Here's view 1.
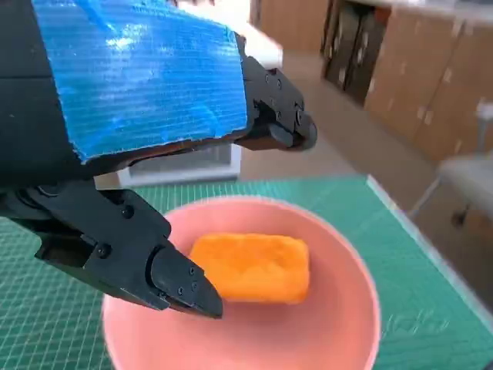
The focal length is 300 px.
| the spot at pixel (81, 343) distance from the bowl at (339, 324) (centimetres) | 22 |
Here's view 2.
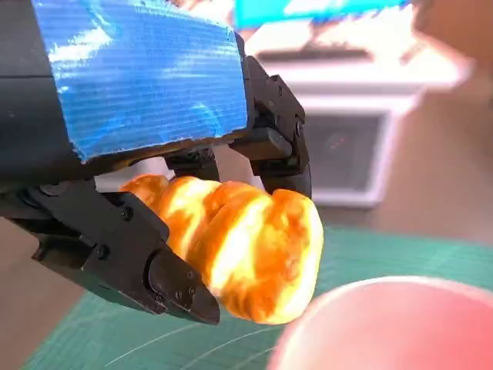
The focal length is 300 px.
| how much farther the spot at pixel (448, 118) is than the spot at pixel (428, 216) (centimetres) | 89 |
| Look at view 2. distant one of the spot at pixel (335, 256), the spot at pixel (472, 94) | spot at pixel (472, 94) |
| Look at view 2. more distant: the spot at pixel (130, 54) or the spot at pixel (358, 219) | spot at pixel (358, 219) |
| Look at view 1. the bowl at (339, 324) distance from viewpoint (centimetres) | 24 |
